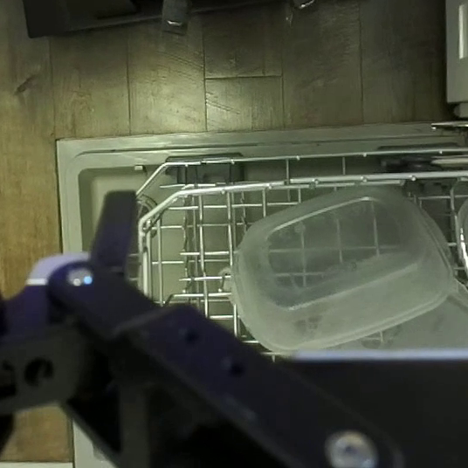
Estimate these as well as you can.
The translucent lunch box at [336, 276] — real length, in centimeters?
21.8
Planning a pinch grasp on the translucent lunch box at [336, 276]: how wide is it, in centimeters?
15.0
